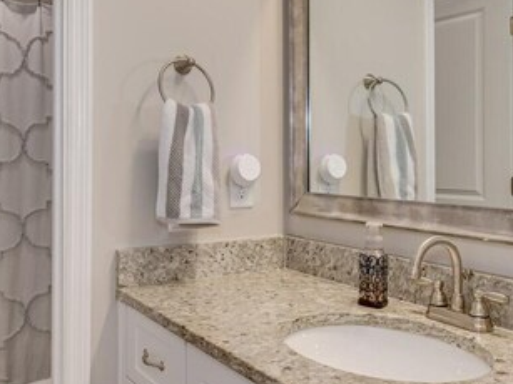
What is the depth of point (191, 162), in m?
1.532
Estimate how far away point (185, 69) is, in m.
1.632
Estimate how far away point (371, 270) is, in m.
1.345
